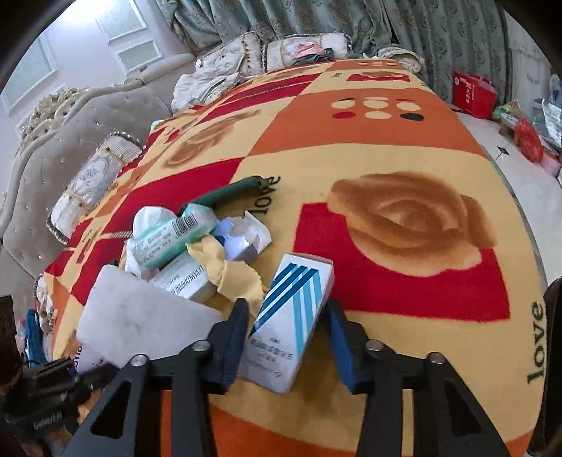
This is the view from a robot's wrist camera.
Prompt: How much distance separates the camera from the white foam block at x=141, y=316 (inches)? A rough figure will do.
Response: 4 inches.

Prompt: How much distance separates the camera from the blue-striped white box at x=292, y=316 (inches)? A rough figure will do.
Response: 4 inches.

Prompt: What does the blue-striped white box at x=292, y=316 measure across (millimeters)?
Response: 28 millimeters.

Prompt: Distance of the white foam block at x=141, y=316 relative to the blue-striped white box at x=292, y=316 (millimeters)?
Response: 87 millimeters.

